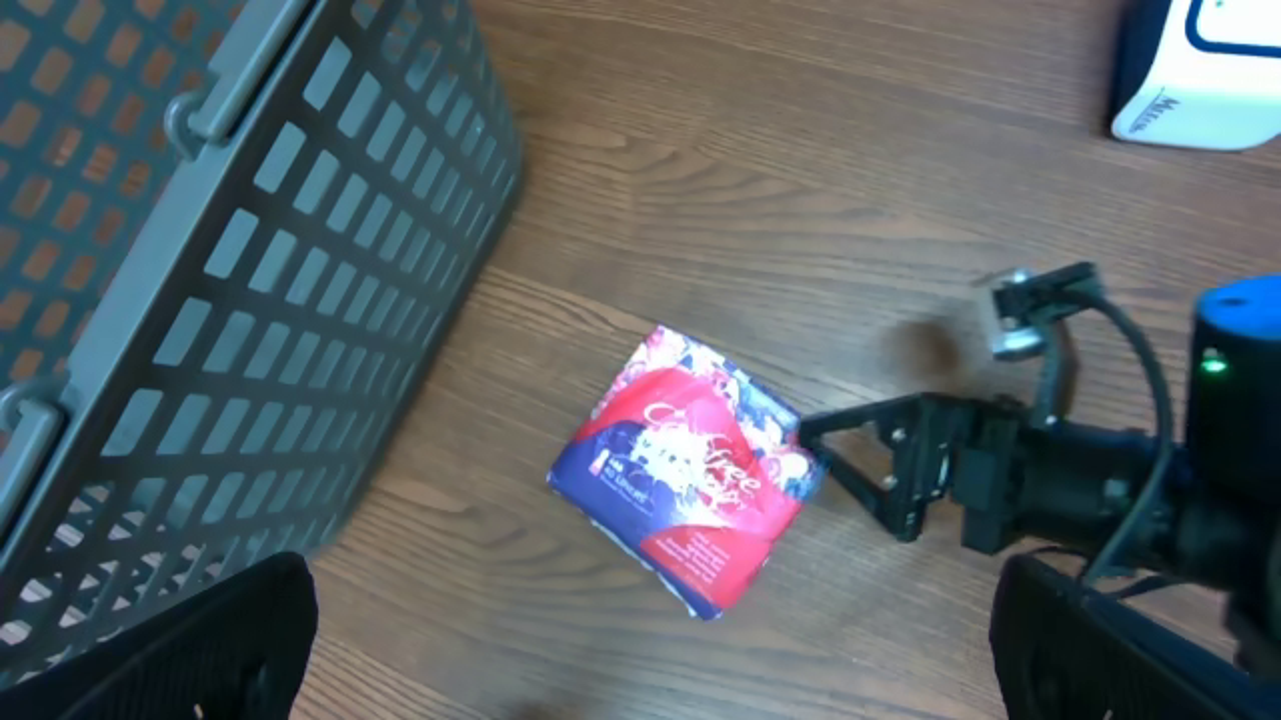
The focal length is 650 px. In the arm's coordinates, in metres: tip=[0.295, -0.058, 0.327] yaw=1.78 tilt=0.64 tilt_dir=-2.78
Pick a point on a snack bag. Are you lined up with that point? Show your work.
Snack bag: pixel (683, 469)
Spot straight below the gripper: (696, 505)
Offset right in the image ~ -0.007 m
Offset up in the image ~ 0.021 m
Image right, in the arm's axes = (cos(yaw), sin(yaw)) = (cos(1.78), sin(1.78)) = (-0.208, 0.978)
Image up, in the arm's axes = (-sin(yaw), cos(yaw)) = (-0.978, -0.208)
Move = offset right * image right + offset up * image up = -0.007 * (-0.208, 0.978) + 0.021 * (-0.978, -0.208) = (-0.019, -0.011) m
Target = tip + move = (0.295, -0.058) + (-0.019, -0.011) = (0.276, -0.069) m
Distance to move = sqrt((-0.019)**2 + (-0.011)**2) = 0.022 m
Lined up (within 0.02 m)? 0.022 >= 0.02, so no
